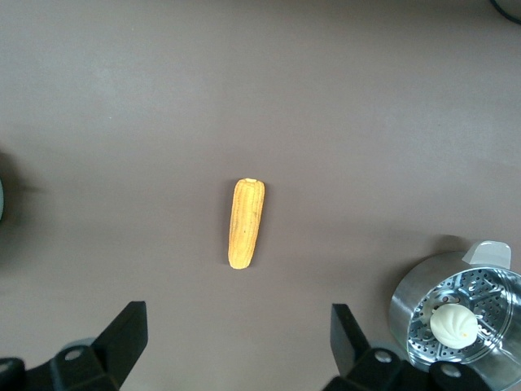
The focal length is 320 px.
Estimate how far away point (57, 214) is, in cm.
55.2
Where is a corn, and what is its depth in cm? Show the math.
Pixel: (248, 195)
Edge pixels: (238, 268), (251, 179)
Size in pixels = sqrt((251 - 238)^2 + (268 - 179)^2) = 90 px
Physical size ≈ 15.3 cm
Depth = focal length * physical size / size in pixels = 320 * 15.3 / 90 = 54.4 cm
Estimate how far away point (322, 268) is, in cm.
57.5
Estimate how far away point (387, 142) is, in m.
0.540
